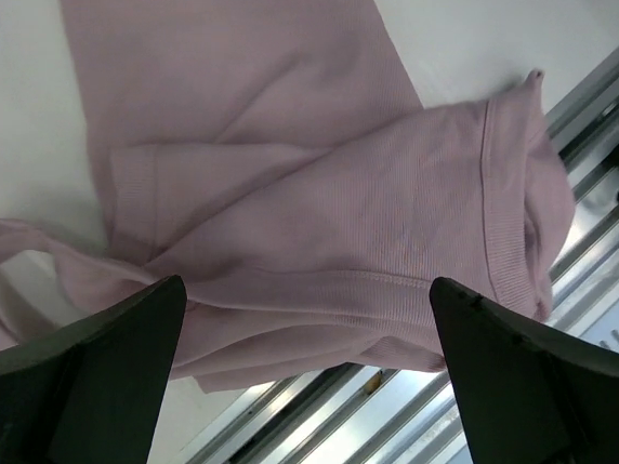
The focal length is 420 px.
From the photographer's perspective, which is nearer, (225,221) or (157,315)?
(157,315)

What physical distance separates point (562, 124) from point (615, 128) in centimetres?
3.6

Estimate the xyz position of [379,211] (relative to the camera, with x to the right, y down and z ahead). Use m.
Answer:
(0.038, -0.011, 0.227)

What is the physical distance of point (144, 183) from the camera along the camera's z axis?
228 millimetres

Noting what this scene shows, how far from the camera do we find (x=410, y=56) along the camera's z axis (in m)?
0.260

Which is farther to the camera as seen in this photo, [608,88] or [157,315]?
[608,88]

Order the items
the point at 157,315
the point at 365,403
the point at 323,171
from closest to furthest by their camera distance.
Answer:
the point at 157,315, the point at 323,171, the point at 365,403

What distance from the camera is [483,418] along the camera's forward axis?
0.109m

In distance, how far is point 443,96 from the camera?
263 mm

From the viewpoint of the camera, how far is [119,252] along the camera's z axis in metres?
0.233

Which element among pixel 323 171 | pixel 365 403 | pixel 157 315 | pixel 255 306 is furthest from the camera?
pixel 365 403

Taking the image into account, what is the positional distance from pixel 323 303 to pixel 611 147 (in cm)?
22.2

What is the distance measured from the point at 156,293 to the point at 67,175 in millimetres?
160

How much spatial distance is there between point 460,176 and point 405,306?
8.0cm

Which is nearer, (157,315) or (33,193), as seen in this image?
(157,315)

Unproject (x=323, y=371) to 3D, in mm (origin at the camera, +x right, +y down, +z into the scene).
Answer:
(9, 88, 265)

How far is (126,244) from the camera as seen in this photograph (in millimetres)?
232

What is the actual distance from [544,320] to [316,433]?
15.7 cm

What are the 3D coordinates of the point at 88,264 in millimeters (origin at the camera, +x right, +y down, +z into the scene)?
(-111, 16, 212)

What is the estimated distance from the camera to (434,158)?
0.780 feet

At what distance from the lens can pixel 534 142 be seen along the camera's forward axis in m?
0.239

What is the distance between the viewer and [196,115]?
25.0 centimetres

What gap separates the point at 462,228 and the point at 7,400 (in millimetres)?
215
